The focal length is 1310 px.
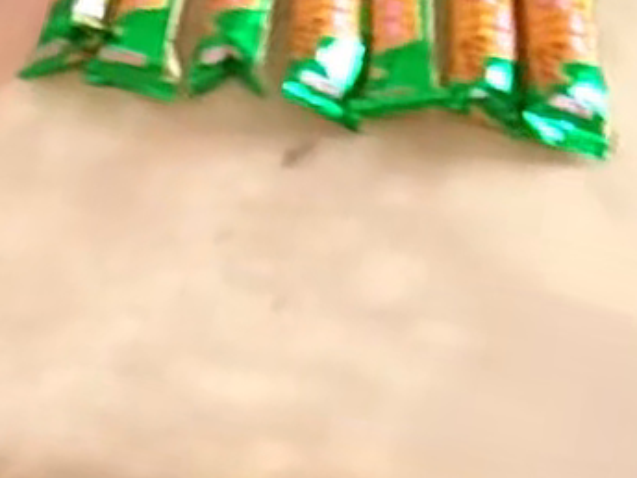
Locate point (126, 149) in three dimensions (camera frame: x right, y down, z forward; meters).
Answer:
(-0.062, -0.029, 0.424)

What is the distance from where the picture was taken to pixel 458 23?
43.9 centimetres

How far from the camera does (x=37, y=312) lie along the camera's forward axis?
1.294 ft

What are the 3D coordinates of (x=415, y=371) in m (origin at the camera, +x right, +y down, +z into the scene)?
(0.029, 0.039, 0.396)

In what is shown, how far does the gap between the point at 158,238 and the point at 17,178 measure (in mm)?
50

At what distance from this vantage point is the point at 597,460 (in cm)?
38.4

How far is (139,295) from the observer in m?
0.399

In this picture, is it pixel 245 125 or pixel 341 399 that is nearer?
pixel 341 399

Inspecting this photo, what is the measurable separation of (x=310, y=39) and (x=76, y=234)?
0.325 feet

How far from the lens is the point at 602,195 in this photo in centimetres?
42.4

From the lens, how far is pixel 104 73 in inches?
17.03

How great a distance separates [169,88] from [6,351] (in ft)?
0.332

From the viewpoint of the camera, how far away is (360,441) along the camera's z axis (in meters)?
0.387

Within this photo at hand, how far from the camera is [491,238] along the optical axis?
41.5 centimetres

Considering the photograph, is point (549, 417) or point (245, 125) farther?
point (245, 125)

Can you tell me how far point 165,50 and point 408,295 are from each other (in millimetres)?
113

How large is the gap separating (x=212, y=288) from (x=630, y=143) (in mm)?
148

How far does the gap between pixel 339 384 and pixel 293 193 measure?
0.214 feet

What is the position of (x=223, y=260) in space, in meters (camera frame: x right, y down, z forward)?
(-0.030, 0.006, 0.407)

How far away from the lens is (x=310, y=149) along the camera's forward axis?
42.9cm
